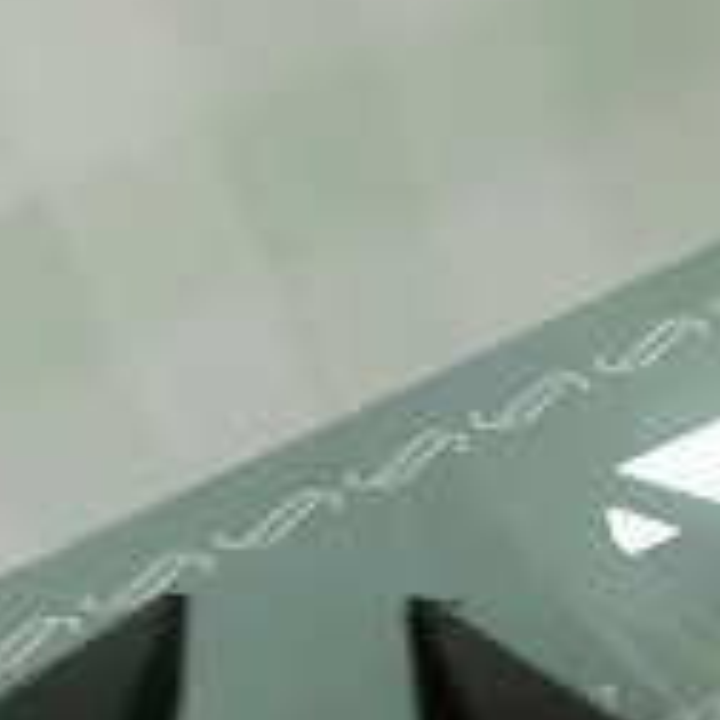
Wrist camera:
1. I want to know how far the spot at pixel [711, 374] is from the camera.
It's about 358 millimeters away.
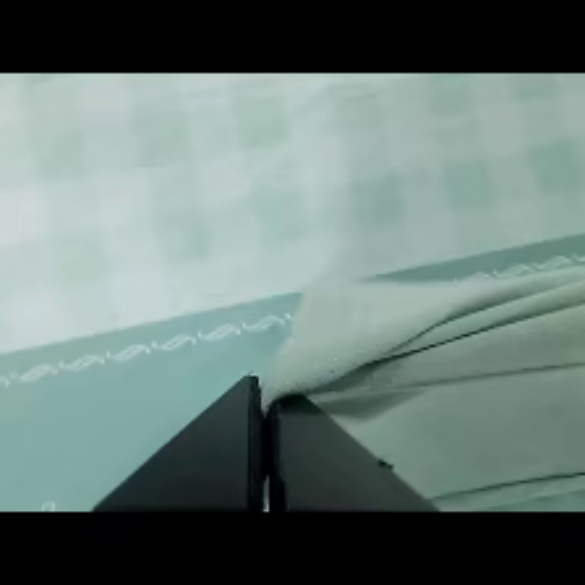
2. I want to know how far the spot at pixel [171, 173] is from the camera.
It's about 485 millimeters away.
